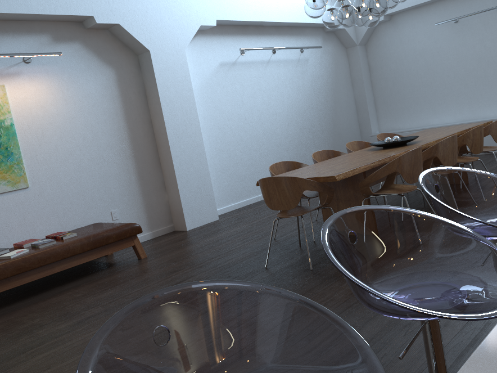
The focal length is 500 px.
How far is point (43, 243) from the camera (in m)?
5.286
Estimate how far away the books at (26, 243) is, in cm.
550.2
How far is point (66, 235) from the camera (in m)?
5.523
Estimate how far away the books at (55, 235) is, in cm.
574.8
